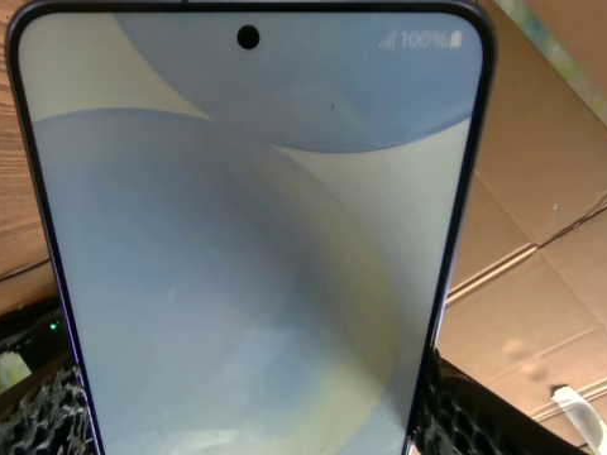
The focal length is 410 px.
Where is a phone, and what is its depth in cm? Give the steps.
Location: (252, 132)
Opposite edges: (44, 227), (457, 229)
Size in the image = sqrt((457 - 44)**2 + (229 - 227)**2) = 413 px
Actual size ~ 7.3 cm
Depth = focal length * actual size / size in the image = 410 * 7.3 / 413 = 7.2 cm
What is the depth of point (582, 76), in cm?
73.7
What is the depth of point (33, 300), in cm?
50.3
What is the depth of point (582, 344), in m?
0.81
